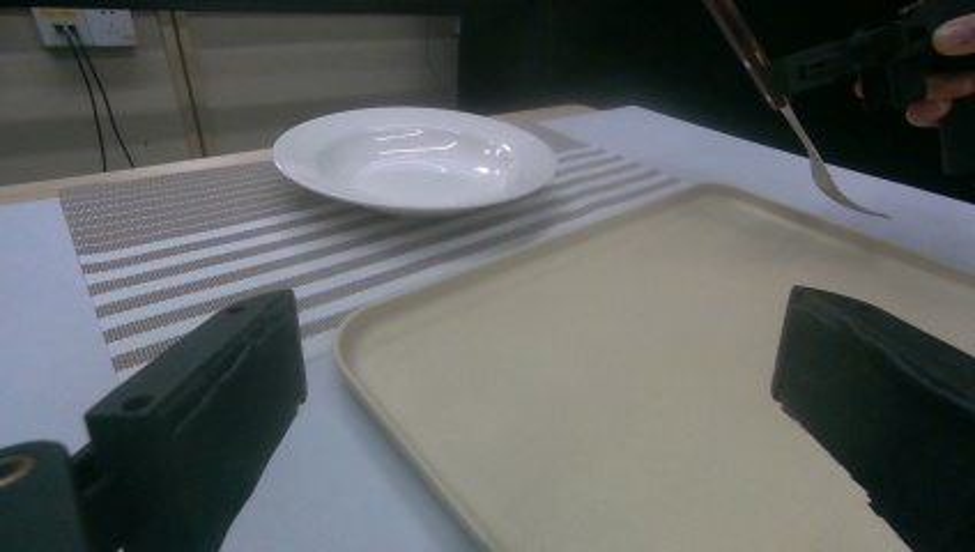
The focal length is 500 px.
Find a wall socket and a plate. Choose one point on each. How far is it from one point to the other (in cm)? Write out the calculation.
Wall socket: pixel (102, 26), depth ≈ 112.3 cm
Plate: pixel (396, 159), depth ≈ 43.2 cm
Gap in the image plane ≈ 92.1 cm
Depth gap = 112.3 − 43.2 = 69.1 cm
Distance = √(gap in the image plane² + depth gap²) = √(92.1² + 69.1²) = 115.1 cm
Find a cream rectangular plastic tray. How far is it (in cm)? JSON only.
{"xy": [559, 376], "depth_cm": 23.6}
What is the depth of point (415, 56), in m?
1.712
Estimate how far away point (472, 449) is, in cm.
19.6
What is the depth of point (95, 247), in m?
0.298
